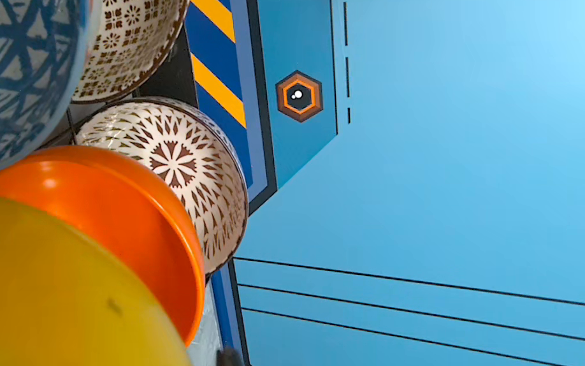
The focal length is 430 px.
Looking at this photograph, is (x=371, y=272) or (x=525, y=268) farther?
(x=371, y=272)

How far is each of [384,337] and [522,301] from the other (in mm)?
140

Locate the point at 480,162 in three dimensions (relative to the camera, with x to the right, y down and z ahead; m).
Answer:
(0.156, -0.020, 0.410)

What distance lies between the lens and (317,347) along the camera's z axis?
1.840 feet

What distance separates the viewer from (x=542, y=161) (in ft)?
1.310

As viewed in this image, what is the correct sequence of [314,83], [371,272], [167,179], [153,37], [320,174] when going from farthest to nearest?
[371,272] > [320,174] > [314,83] > [167,179] > [153,37]

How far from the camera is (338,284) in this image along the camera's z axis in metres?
0.508

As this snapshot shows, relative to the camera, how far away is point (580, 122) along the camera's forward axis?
0.379 metres

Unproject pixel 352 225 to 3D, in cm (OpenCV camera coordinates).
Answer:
(5.6, 3.7, 46.8)

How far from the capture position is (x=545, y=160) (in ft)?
1.308

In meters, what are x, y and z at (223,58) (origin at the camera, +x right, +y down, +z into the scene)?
(-0.069, -0.115, 0.408)

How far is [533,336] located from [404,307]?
112 millimetres

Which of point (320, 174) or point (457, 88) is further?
point (320, 174)

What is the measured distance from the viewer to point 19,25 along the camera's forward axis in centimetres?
14.4

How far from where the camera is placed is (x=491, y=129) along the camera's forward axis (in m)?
0.394

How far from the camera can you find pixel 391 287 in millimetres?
493

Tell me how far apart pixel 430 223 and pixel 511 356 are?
0.159 m

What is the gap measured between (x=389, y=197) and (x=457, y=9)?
0.168m

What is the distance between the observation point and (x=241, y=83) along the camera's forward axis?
41.7 centimetres

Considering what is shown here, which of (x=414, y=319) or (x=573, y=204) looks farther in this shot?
(x=414, y=319)

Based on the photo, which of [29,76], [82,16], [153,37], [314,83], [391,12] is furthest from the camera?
[314,83]

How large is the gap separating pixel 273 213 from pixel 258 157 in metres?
0.063

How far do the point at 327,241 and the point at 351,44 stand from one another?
7.83 inches
